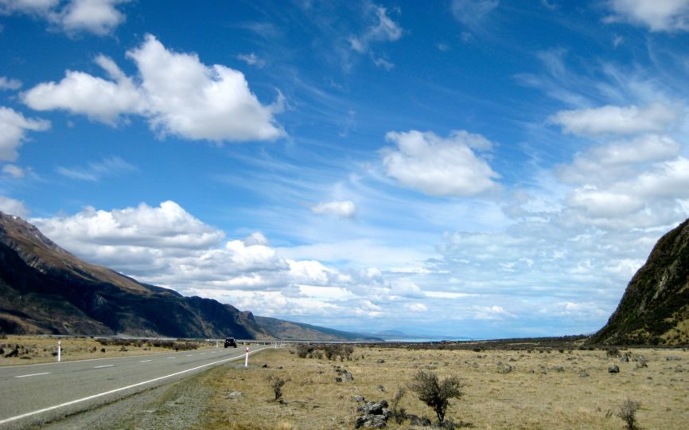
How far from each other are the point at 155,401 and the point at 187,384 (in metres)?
6.00

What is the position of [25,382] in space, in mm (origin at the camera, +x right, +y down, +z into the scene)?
(-10353, 5428, 16984)

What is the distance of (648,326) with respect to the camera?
74.8m

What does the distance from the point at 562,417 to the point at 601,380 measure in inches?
534

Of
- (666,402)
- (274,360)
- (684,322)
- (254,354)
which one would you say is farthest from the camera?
(684,322)

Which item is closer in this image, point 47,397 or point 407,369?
point 47,397

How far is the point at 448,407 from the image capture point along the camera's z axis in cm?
1953

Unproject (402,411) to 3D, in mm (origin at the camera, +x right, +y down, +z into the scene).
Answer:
(1773, 6029, 16109)

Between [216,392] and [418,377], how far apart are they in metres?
7.33

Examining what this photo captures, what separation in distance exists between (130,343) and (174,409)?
71.3 meters

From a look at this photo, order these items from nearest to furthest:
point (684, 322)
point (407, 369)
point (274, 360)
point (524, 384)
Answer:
1. point (524, 384)
2. point (407, 369)
3. point (274, 360)
4. point (684, 322)

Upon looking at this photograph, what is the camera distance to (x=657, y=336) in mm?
70438

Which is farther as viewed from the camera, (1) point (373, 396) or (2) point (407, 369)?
(2) point (407, 369)

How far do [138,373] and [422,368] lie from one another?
21015 mm

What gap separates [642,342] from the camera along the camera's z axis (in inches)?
2820

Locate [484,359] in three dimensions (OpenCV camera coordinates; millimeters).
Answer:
(13549, 13933, 50562)

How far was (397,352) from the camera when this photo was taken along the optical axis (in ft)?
236

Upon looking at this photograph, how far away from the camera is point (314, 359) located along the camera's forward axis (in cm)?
5169

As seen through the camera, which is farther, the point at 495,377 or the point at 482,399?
the point at 495,377

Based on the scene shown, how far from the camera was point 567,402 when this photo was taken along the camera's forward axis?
20.8 meters

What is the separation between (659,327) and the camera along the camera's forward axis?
71938 mm

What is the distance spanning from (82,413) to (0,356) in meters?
27.2

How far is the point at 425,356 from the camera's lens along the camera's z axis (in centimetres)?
5850
